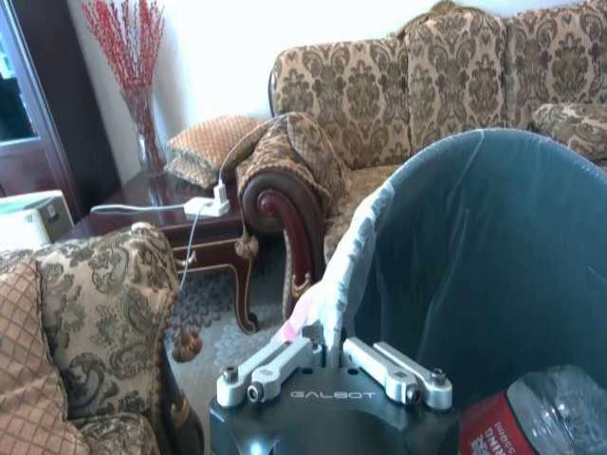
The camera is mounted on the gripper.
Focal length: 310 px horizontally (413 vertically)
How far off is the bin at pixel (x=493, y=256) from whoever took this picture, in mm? Maybe 233 millimeters.
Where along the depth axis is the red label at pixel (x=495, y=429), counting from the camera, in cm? 21.9 centimeters from the camera.
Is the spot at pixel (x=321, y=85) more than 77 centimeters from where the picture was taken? Yes
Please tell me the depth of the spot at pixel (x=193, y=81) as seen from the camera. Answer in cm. Maybe 182.8 centimeters.
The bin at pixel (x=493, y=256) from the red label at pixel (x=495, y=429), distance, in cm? Close to 9.4 centimeters.
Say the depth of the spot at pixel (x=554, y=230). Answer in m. Roughly 0.211 meters.
